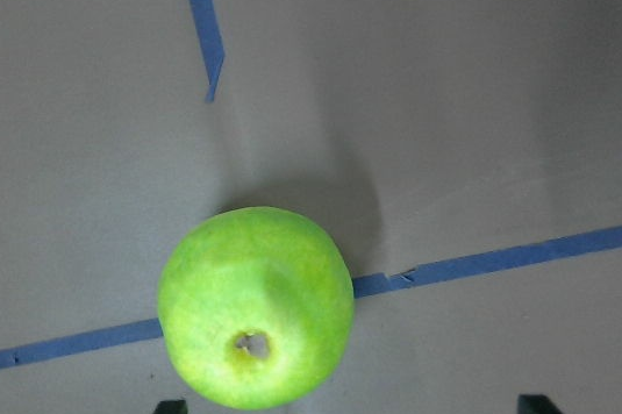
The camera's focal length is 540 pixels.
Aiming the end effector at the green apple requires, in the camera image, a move up.
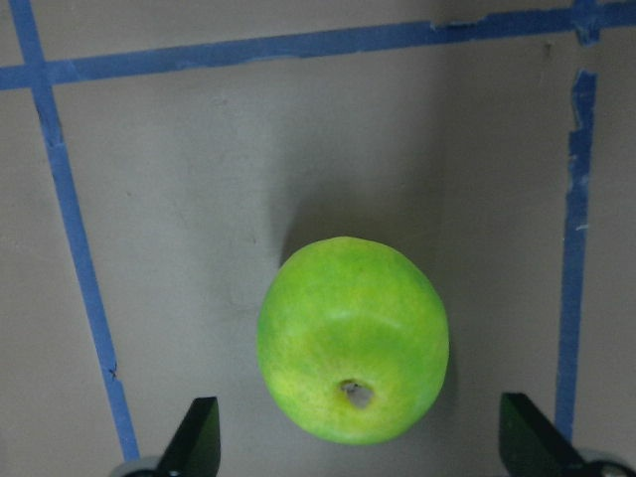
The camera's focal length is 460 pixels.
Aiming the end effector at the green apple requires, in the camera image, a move up.
